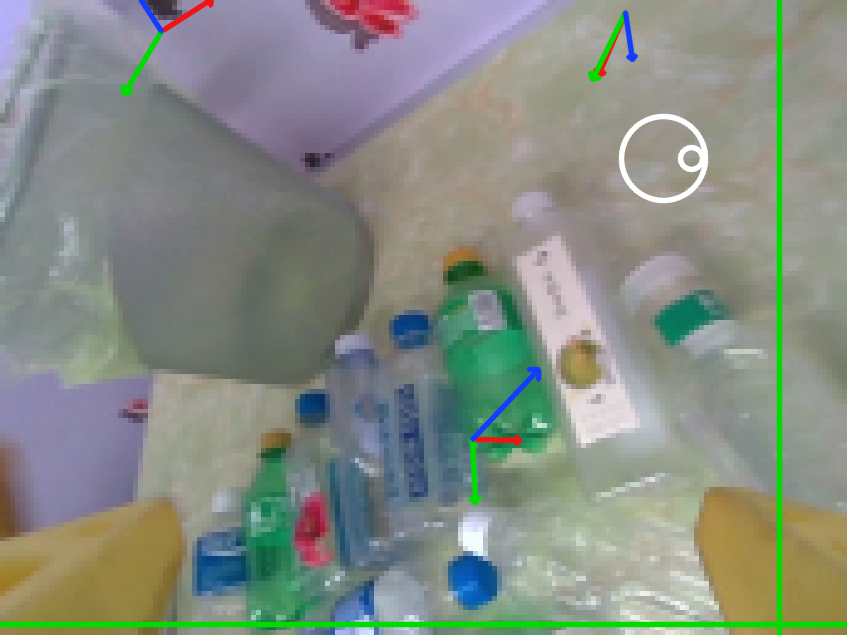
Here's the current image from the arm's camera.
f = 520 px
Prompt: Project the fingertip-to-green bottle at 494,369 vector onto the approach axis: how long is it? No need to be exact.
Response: 205mm

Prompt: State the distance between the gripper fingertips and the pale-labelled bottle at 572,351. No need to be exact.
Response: 207mm

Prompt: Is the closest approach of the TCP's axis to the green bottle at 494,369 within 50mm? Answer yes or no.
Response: no

